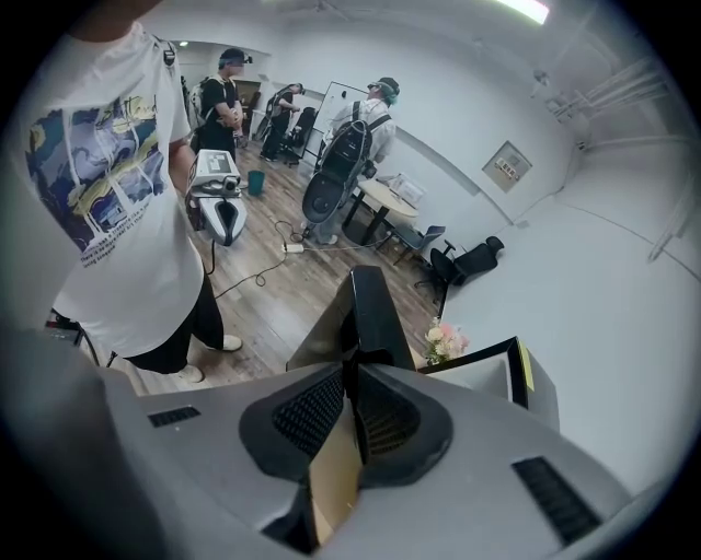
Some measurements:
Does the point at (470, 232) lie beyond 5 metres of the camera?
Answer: No.
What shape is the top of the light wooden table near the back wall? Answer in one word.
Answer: Round
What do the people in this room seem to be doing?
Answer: They seem to be trying out or training with hand-held grippers while wearing backpacks and head-mounted gear.
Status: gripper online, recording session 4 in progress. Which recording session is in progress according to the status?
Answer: Session 4
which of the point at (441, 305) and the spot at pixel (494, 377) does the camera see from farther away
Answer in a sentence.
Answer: Between the point at (441, 305) and the spot at pixel (494, 377), the one lying at greater depth is the point at (441, 305).
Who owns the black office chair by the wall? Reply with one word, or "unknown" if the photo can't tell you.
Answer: Unknown
